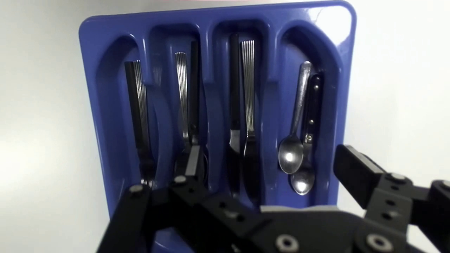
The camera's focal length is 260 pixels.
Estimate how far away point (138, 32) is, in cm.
26.4
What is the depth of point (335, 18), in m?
0.23
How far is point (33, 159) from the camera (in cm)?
38.0
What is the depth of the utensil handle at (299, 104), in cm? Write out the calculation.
Actual span ≈ 8.4 cm
Opposite edges: (295, 134), (306, 61)
Apparent span = sqrt((306 - 295)^2 + (134 - 61)^2) = 74 px
Depth = focal length * actual span / apparent span = 260 * 8.4 / 74 = 29.5 cm
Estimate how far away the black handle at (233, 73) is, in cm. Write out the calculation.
Actual span ≈ 11.1 cm
Opposite edges: (233, 33), (235, 129)
Apparent span = sqrt((235 - 233)^2 + (129 - 33)^2) = 96 px
Depth = focal length * actual span / apparent span = 260 * 11.1 / 96 = 30.1 cm
